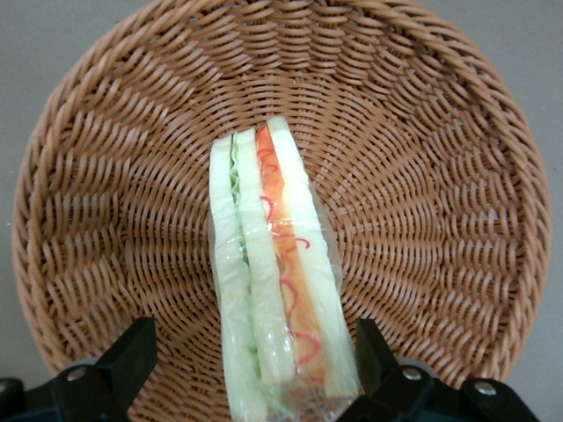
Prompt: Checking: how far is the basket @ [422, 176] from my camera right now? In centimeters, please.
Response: 23 cm

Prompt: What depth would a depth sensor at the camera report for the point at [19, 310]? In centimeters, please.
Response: 23 cm

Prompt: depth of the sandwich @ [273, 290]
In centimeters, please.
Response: 14 cm

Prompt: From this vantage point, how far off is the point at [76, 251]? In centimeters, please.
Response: 20 cm

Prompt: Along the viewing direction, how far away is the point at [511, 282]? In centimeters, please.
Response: 20 cm

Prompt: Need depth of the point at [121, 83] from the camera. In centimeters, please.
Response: 19 cm

